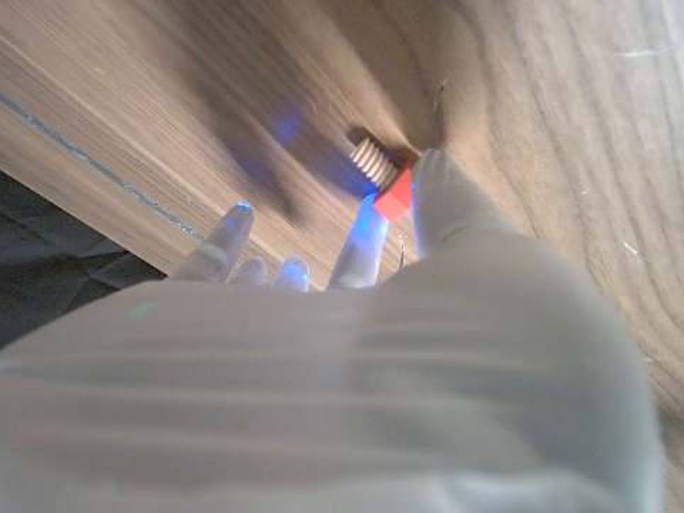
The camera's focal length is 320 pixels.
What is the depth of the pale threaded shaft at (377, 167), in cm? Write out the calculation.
True size ≈ 2.1 cm
Opposite edges: (357, 145), (390, 181)
Size in the image = sqrt((390 - 357)^2 + (181 - 145)^2) = 49 px
Depth = focal length * true size / size in the image = 320 * 2.1 / 49 = 13.7 cm
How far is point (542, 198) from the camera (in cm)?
13.4
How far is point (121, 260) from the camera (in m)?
0.518
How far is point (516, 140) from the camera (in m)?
0.118
